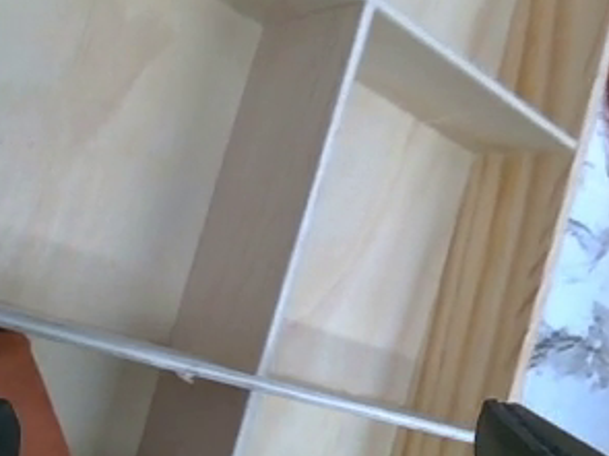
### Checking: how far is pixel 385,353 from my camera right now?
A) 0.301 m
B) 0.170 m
A

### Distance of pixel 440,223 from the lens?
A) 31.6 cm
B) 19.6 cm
A

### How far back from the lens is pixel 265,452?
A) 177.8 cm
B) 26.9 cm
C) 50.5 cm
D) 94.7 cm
B

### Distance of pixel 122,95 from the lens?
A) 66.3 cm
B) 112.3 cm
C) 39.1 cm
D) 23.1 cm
D

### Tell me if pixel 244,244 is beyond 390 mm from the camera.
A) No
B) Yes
A

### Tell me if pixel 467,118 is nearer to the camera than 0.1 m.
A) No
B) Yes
A

